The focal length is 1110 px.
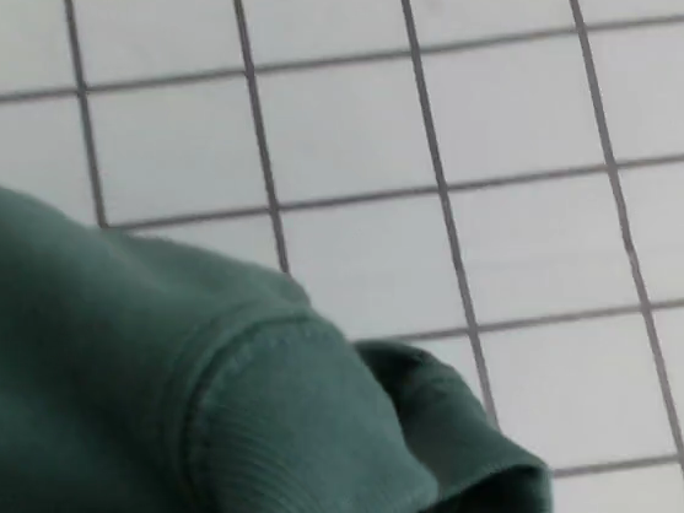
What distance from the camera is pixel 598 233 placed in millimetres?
322

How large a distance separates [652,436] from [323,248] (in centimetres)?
10.1

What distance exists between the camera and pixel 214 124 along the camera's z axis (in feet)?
1.036

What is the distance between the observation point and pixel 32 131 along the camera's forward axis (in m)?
0.308

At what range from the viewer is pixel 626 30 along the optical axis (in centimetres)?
34.1

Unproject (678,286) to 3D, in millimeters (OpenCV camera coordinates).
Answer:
(92, 9, 321)

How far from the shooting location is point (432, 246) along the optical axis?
0.315 metres

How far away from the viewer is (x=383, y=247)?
0.313 meters

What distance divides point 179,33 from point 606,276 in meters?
0.138

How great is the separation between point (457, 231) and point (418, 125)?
3.3 centimetres

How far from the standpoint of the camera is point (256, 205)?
12.26 inches

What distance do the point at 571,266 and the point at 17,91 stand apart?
163mm

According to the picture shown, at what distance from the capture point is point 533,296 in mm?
315

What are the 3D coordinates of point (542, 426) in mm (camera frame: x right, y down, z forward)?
(53, 46, 305)

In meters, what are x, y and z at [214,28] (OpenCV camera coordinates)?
(-0.037, -0.066, 0.324)

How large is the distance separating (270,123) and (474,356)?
0.087m

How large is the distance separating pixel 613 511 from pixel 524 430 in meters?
0.031

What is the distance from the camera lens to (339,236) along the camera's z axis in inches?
12.28
